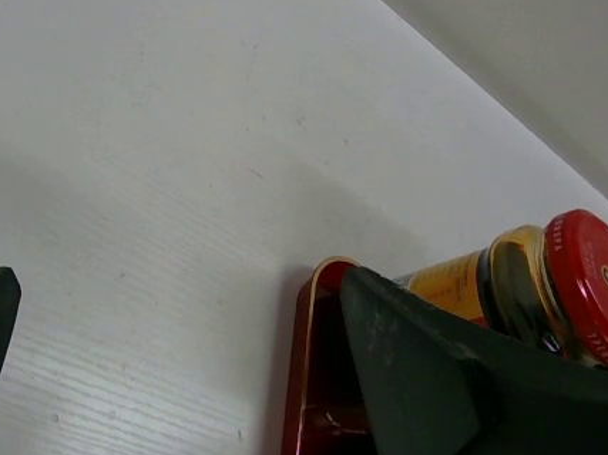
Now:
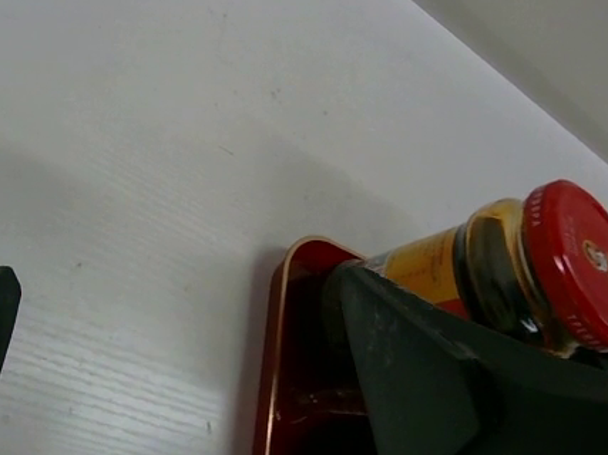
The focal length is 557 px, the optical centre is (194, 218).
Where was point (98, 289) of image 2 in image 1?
[140, 299]
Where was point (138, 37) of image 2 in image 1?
[177, 64]
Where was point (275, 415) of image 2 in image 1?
[304, 426]
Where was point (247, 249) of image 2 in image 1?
[275, 267]
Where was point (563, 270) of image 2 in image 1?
[584, 292]
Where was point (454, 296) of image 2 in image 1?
[479, 314]
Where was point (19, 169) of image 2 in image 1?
[69, 183]
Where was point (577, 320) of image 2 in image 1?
[597, 339]
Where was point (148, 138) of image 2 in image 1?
[186, 158]
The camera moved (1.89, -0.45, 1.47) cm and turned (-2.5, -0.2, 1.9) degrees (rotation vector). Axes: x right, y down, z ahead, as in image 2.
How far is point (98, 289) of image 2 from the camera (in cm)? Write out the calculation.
In image 1: (140, 299)
Lens distortion: small
Without the rotation = (140, 299) rotated by (2.5, 0.2, -1.9) degrees = (145, 276)
Shift in x = 145 − 98 = 47 px
Pixels from centre = 145 − 194 = -49 px
Depth = (focal length × move right − pixels from centre × move ahead) / shift = (557 × 1.89 − (-49) × 1.47) / 47 = (1052.73 − (-72.03)) / 47 = 1124.76 / 47 = 23.9 cm
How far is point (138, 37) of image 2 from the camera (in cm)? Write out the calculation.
In image 1: (177, 64)
Lens distortion: small
Without the rotation = (177, 64) rotated by (2.5, 0.2, -1.9) degrees = (173, 38)
Shift in x = 173 − 138 = 35 px
Pixels from centre = 173 − 194 = -21 px
Depth = (focal length × move right − pixels from centre × move ahead) / shift = (557 × 1.89 − (-21) × 1.47) / 35 = (1052.73 − (-30.87)) / 35 = 1083.6 / 35 = 31.0 cm
